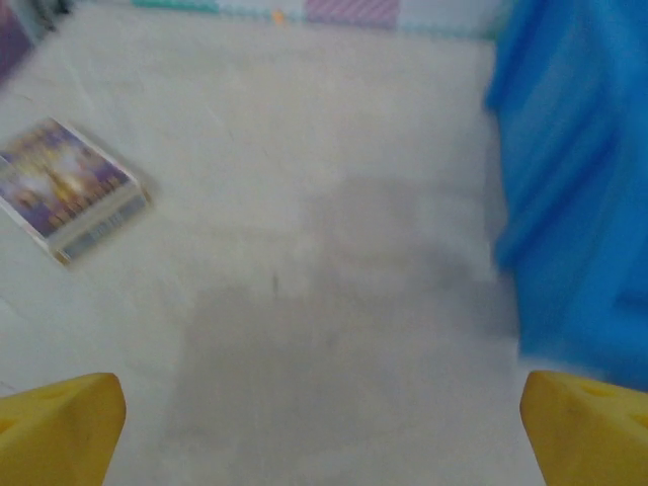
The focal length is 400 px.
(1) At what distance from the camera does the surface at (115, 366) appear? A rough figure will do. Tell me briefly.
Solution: The distance from the camera to the surface at (115, 366) is 0.18 metres.
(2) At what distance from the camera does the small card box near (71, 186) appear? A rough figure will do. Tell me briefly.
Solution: The distance from the camera to the small card box near (71, 186) is 0.22 metres.
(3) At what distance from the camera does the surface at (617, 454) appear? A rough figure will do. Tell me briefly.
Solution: The distance from the camera to the surface at (617, 454) is 0.07 metres.
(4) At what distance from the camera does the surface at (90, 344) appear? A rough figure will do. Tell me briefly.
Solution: The distance from the camera to the surface at (90, 344) is 0.19 metres.
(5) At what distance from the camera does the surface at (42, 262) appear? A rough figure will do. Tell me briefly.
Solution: The distance from the camera to the surface at (42, 262) is 0.21 metres.
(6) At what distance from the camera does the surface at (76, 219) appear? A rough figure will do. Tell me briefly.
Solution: The distance from the camera to the surface at (76, 219) is 0.21 metres.
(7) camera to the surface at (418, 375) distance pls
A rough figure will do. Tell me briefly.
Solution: The depth of the surface at (418, 375) is 0.19 metres.
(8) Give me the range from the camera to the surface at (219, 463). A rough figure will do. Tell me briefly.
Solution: The distance from the camera to the surface at (219, 463) is 0.16 metres.
